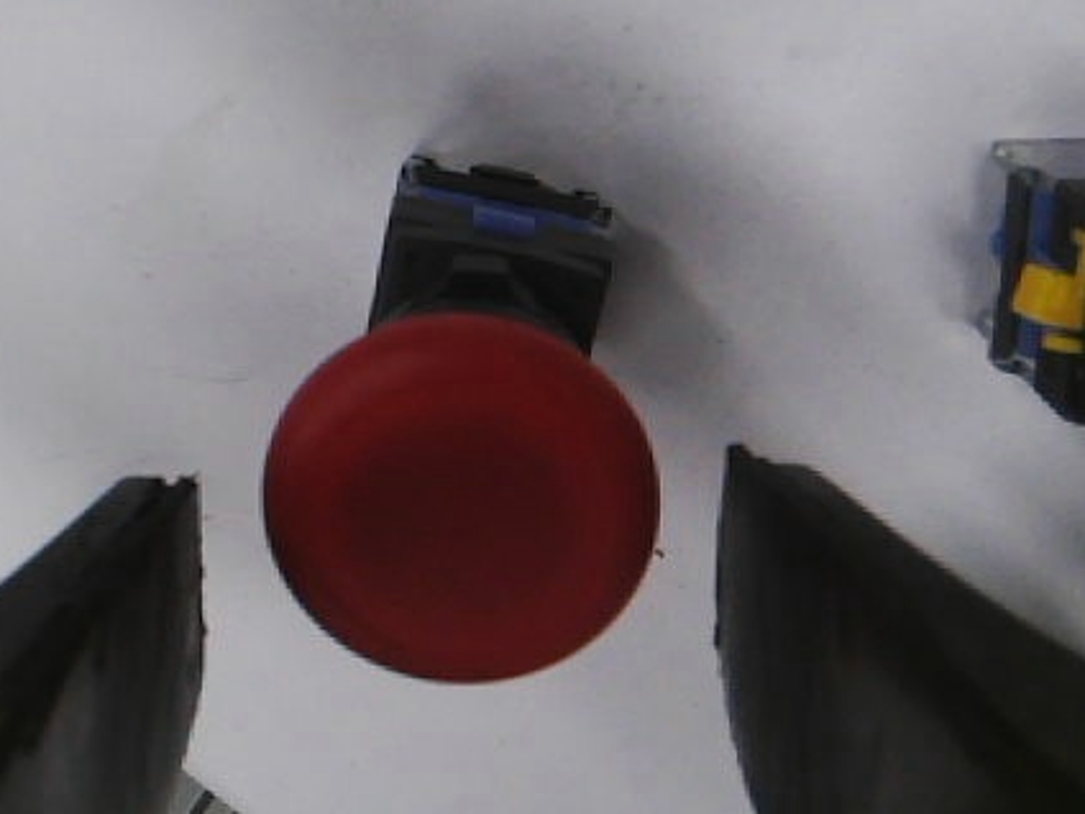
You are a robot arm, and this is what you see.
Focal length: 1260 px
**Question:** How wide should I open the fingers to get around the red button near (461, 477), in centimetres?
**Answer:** Approximately 3.8 centimetres.

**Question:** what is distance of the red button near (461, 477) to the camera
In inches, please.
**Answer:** About 4.7 inches from the camera.

